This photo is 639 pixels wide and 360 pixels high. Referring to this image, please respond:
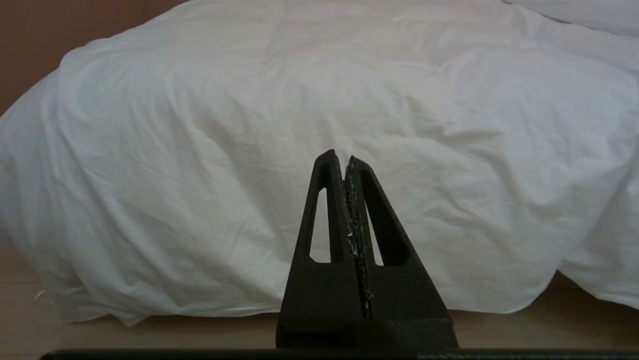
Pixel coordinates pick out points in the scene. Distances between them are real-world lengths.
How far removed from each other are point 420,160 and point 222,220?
1.086ft

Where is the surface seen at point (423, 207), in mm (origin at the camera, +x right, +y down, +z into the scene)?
(164, 43, 524)

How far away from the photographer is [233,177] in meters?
0.52

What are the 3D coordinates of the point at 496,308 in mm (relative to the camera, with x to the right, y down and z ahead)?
(334, 245, 616)

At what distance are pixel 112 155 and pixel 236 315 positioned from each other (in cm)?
36.2

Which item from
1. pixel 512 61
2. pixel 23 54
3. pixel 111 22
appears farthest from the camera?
pixel 111 22

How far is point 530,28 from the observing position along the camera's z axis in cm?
83.5

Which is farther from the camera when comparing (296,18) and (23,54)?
(23,54)

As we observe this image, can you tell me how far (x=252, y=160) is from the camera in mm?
512

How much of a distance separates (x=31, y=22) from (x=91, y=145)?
4.579 ft

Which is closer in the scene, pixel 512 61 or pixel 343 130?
pixel 343 130

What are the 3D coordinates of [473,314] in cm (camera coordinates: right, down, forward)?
(39.2, 34.6, 83.6)

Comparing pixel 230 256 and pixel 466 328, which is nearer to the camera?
pixel 230 256

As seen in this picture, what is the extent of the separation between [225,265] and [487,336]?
26.39 inches

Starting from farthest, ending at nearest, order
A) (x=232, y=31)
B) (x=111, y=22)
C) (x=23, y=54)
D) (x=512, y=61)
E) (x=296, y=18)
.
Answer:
(x=111, y=22) → (x=23, y=54) → (x=296, y=18) → (x=232, y=31) → (x=512, y=61)

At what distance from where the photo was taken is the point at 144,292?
1.910ft

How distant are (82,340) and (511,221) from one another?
3.161ft

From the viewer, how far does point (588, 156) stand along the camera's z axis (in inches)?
19.57

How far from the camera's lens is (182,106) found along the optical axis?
0.51m

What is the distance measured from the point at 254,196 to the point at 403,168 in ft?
0.80

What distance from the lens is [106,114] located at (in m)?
0.52

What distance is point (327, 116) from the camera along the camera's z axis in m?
0.50

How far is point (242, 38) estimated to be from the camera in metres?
0.69
